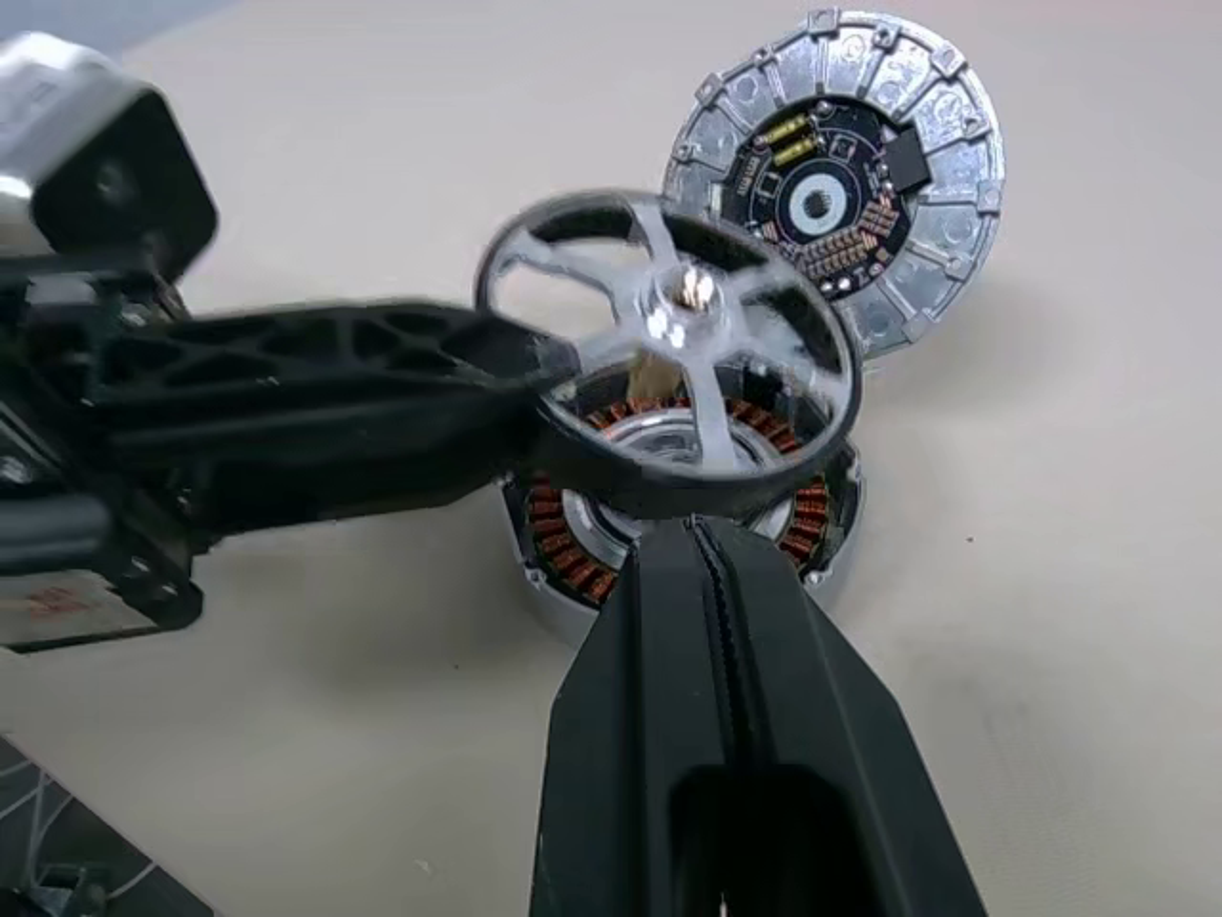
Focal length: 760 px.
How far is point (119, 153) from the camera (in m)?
0.143
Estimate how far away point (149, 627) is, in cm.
11.8
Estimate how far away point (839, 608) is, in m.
0.186
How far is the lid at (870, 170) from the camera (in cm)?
20.2
